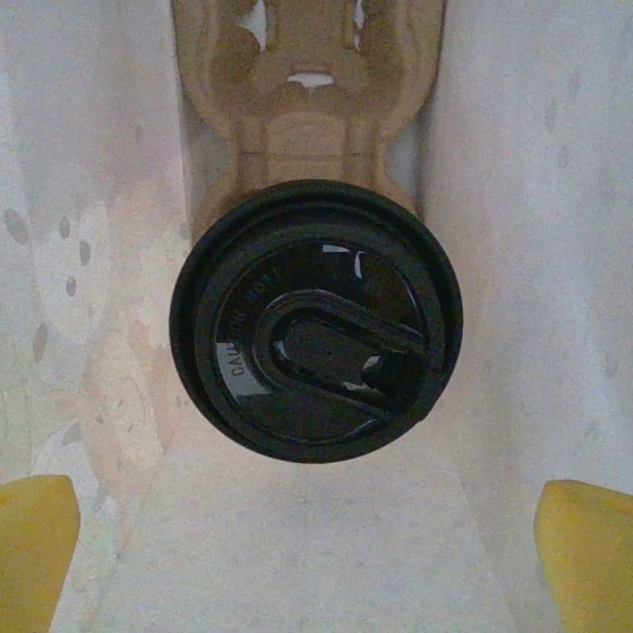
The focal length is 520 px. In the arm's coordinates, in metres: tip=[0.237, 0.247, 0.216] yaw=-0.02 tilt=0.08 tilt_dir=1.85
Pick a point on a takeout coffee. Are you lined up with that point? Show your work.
Takeout coffee: at (315, 346)
Going straight down, the gripper lands at: (311, 357)
Error right in the image ≈ 0.002 m
Error up in the image ≈ 0.003 m
Image right, in the arm's axes = (cos(yaw), sin(yaw)) = (cos(-0.02), sin(-0.02)) = (1.000, -0.020)
Image up, in the arm's axes = (-sin(yaw), cos(yaw)) = (0.020, 1.000)
Move = error right · image right + error up · image up = 0.002 · (1.000, -0.020) + 0.003 · (0.020, 1.000) = (0.002, 0.003) m
New position = tip + move = (0.237, 0.247) + (0.002, 0.003) = (0.239, 0.250) m
Length of the move = √(0.002² + 0.003²) = 0.004 m
Lined up (within 0.02 m)? 0.004 < 0.02, so yes
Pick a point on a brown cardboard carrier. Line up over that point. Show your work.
Brown cardboard carrier: at (309, 66)
Going straight down, the gripper lands at: (311, 357)
Error right in the image ≈ -0.004 m
Error up in the image ≈ 0.084 m
Image right, in the arm's axes = (cos(yaw), sin(yaw)) = (cos(-0.02), sin(-0.02)) = (1.000, -0.020)
Image up, in the arm's axes = (-sin(yaw), cos(yaw)) = (0.020, 1.000)
Move = error right · image right + error up · image up = -0.004 · (1.000, -0.020) + 0.084 · (0.020, 1.000) = (-0.002, 0.084) m
New position = tip + move = (0.237, 0.247) + (-0.002, 0.084) = (0.235, 0.331) m
Length of the move = √((-0.002)² + 0.084²) = 0.084 m
Lined up already (within 0.02 m)? 0.084 ≥ 0.02, so no
